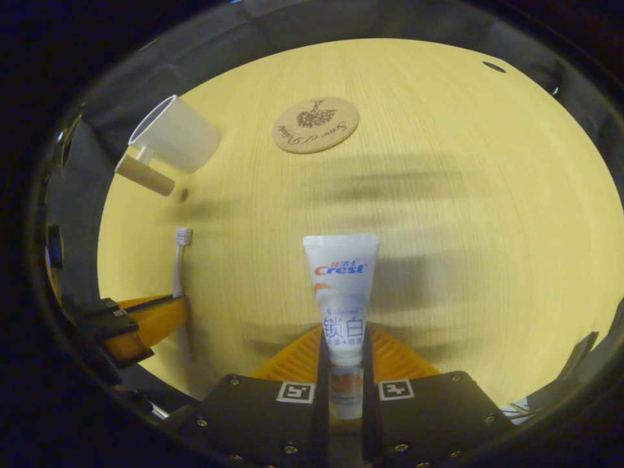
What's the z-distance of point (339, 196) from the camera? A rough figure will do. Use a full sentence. From the look of it, point (339, 196) is 162 mm from the camera.
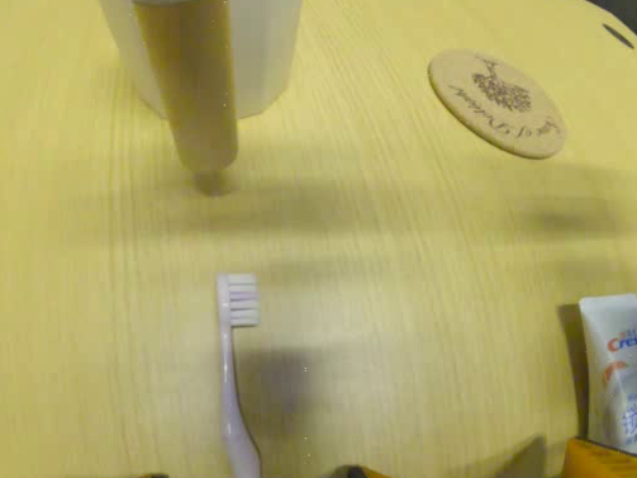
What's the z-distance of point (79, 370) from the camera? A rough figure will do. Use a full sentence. From the look of it, point (79, 370) is 120 mm from the camera.
